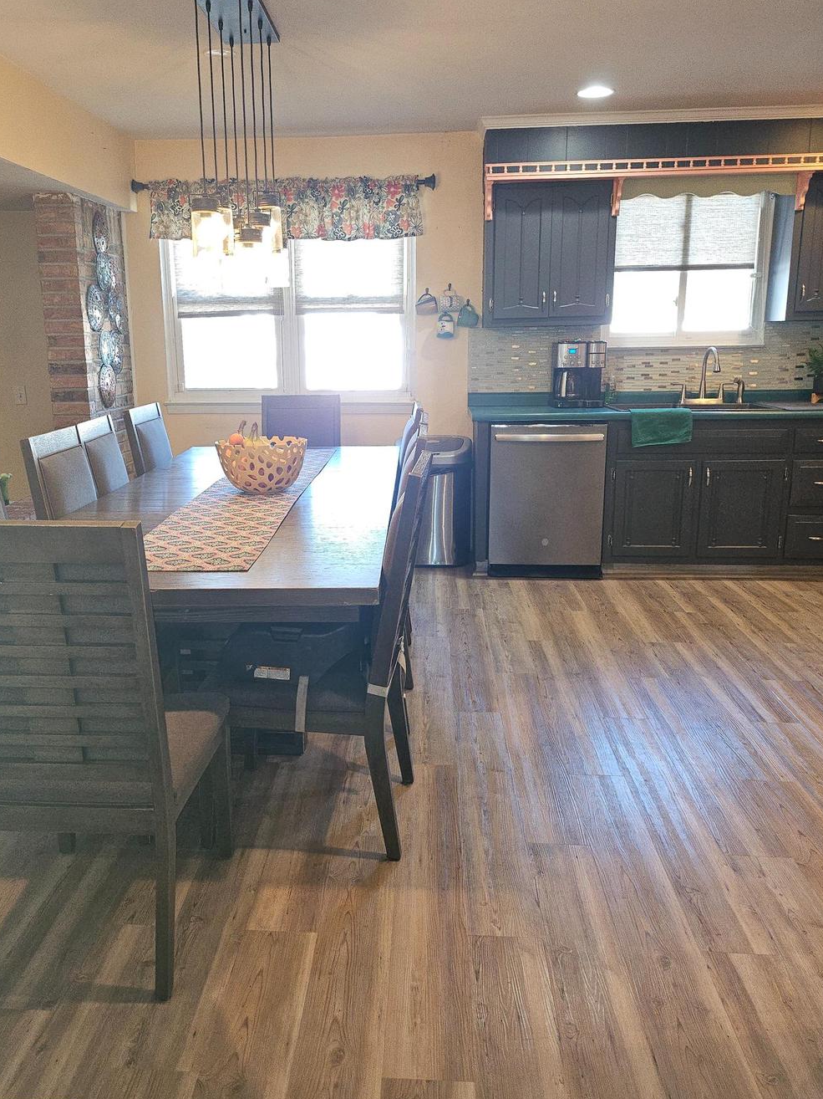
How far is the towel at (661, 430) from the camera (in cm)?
459.7
